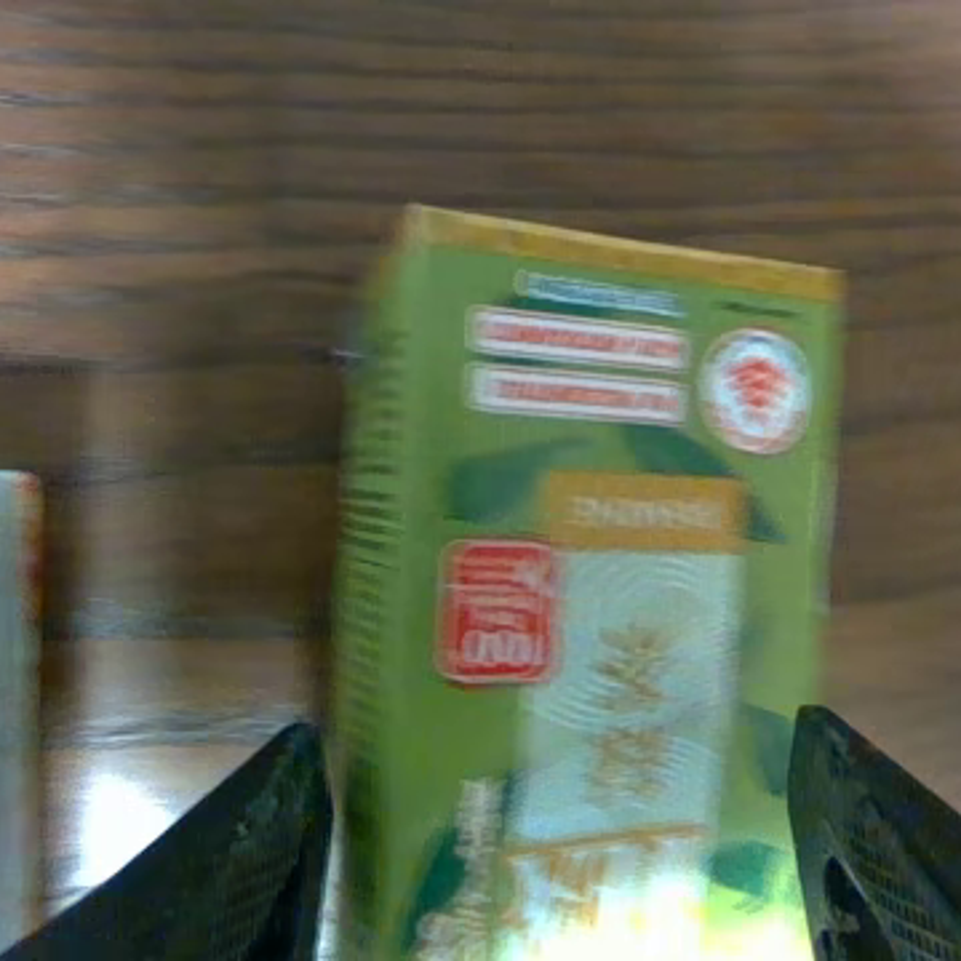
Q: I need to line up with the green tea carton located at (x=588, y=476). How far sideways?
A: 0.5 centimeters right
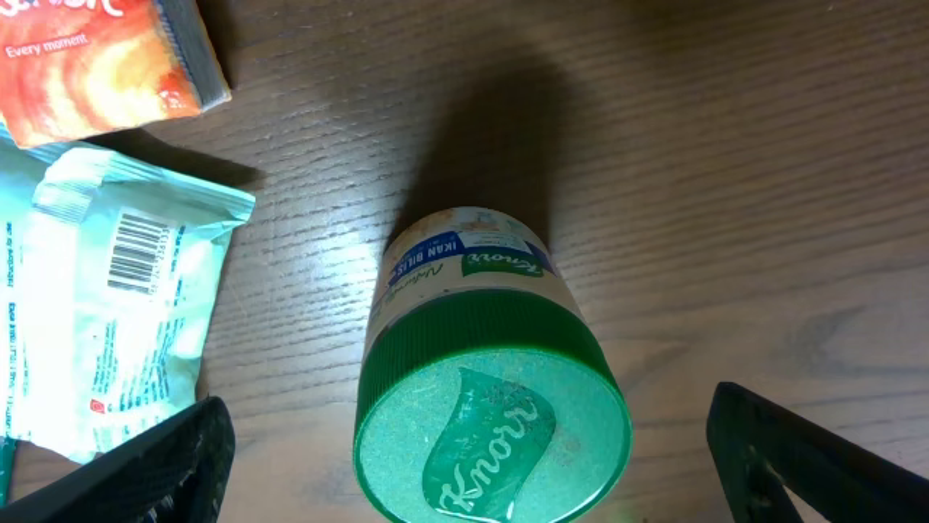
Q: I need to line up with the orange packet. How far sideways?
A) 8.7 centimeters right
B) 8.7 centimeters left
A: B
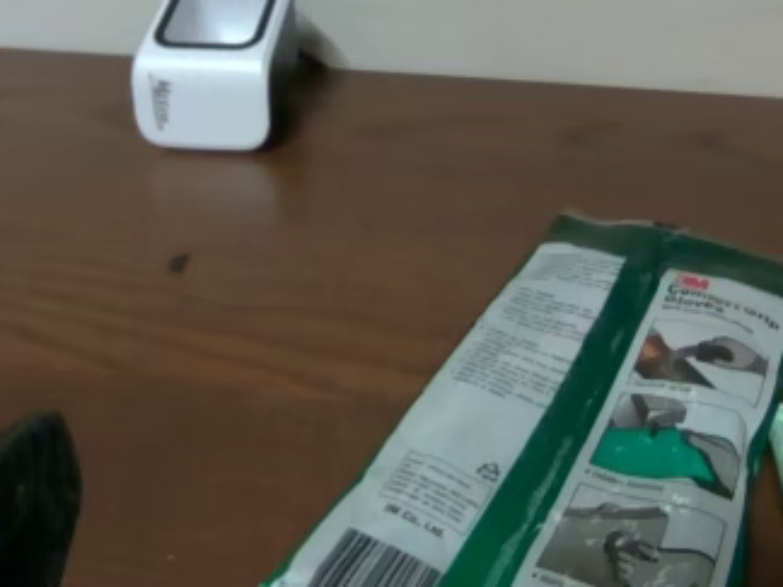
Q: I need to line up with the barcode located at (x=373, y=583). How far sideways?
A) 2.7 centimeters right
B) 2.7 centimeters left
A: B
